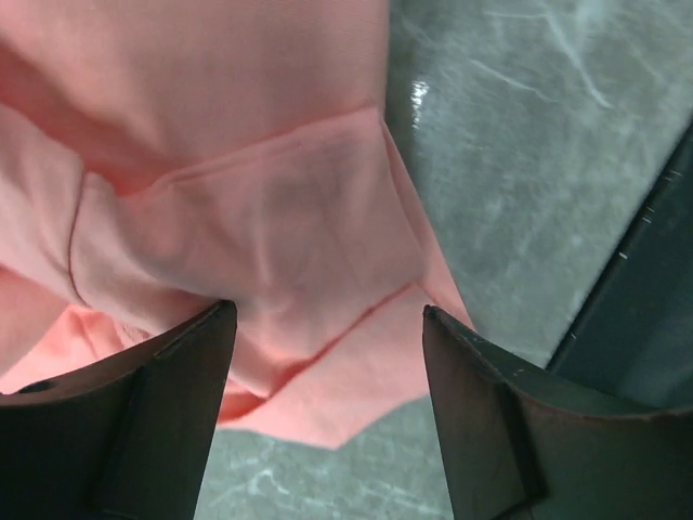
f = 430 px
the pink cloth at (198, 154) depth along approach from the jaw tips (inches): 0.8
left/right shift for the pink cloth (inches; count right as positive): -1.5
